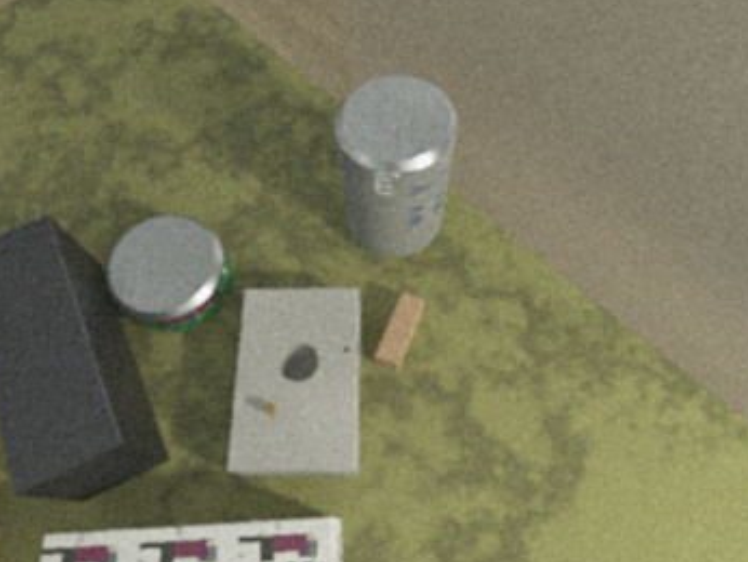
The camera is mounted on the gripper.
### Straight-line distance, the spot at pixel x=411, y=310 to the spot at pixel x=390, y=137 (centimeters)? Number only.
11.7

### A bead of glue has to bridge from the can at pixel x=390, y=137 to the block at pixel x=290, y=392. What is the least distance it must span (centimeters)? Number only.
4.3

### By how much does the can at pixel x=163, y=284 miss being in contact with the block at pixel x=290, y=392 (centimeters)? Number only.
2.2

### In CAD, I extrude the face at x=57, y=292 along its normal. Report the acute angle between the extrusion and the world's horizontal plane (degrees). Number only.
89

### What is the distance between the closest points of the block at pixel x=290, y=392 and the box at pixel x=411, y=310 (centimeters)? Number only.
1.1

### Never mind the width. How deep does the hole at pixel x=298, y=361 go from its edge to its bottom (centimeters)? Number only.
2.5

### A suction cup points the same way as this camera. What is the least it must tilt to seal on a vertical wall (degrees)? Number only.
63

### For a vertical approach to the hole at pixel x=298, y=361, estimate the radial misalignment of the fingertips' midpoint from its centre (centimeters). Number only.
12.0

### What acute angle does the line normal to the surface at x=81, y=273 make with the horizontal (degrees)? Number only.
0

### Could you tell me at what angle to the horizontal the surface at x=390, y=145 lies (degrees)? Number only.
0

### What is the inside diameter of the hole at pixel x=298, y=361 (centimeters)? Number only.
2.8

